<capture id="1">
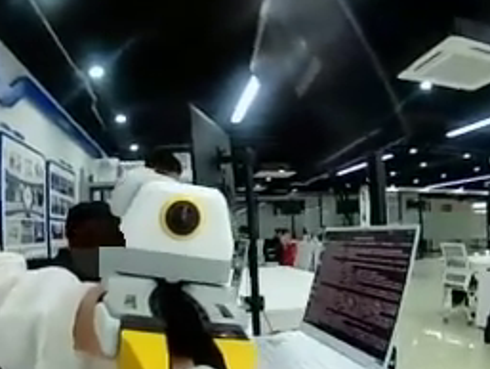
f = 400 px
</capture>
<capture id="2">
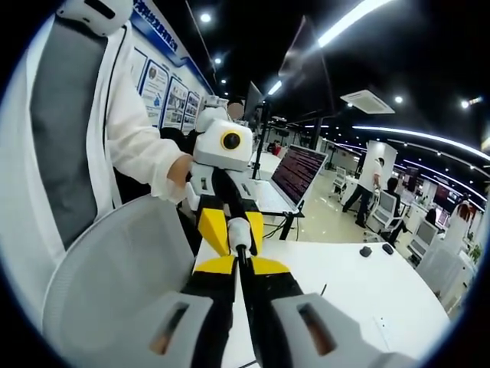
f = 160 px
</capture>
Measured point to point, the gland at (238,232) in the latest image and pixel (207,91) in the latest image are 4.59m apart.
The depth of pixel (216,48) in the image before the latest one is 3.25m.
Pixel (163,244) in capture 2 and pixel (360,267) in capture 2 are 0.77m apart.
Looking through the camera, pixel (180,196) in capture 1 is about 0.25m away.
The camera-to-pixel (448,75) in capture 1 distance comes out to 3.14m.
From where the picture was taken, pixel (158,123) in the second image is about 2.05m away.
